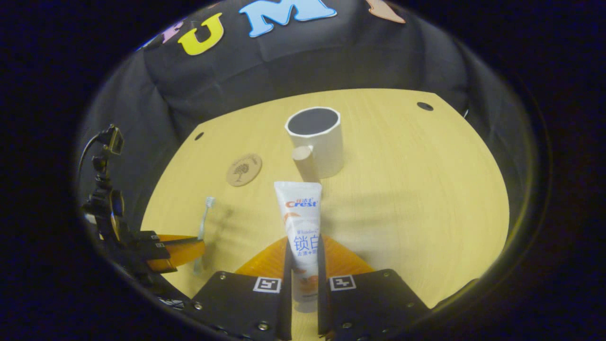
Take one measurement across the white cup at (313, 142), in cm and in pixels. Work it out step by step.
Physical size ≈ 6.1 cm
Edges: (294, 144), (342, 140)
Size in the image = √((342 − 294)² + (144 − 140)²) = 48 px
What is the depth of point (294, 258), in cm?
11.7
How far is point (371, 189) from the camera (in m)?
0.214
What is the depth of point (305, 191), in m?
0.133
